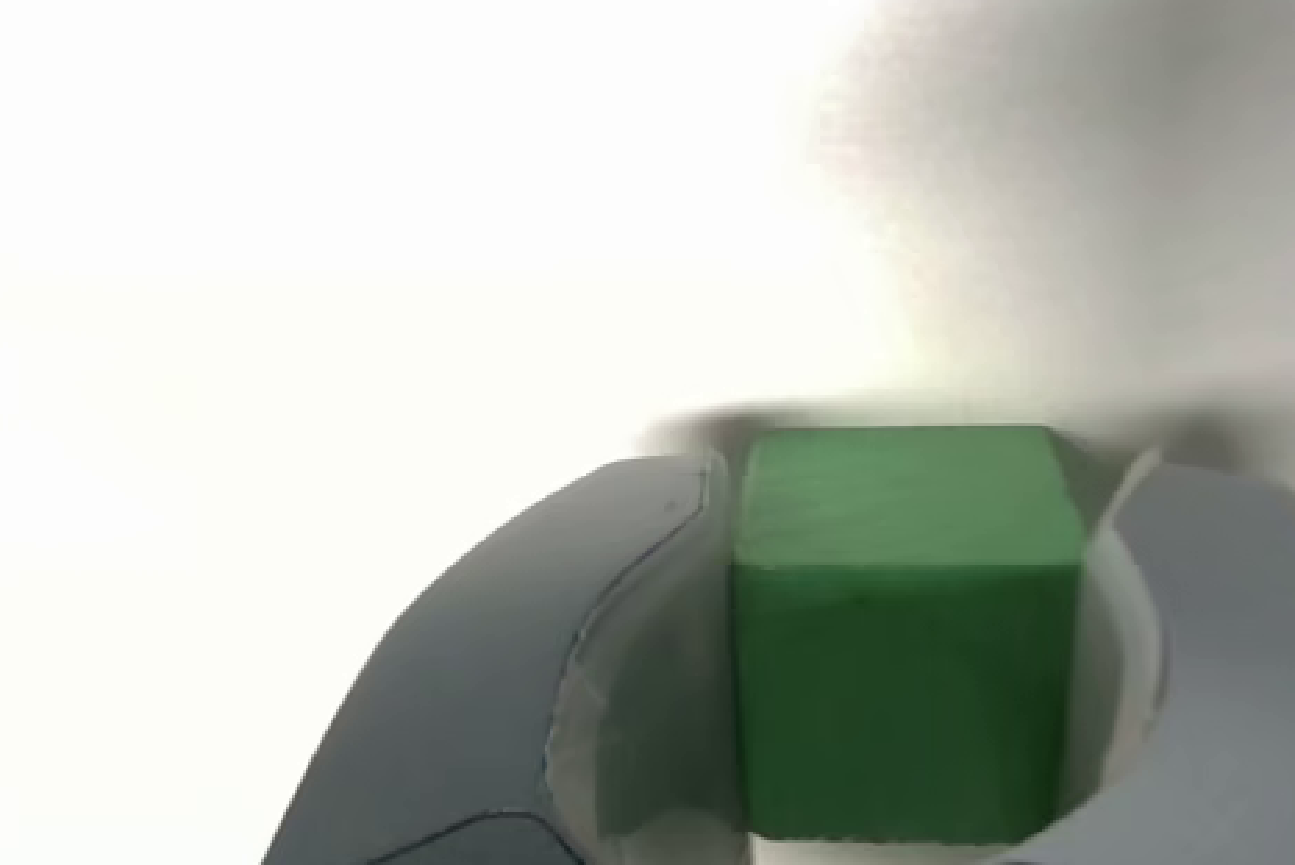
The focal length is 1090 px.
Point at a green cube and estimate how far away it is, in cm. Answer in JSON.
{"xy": [907, 563], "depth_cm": 11.3}
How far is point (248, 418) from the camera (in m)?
0.161
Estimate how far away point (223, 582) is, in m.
0.177
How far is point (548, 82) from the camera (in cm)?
13.3
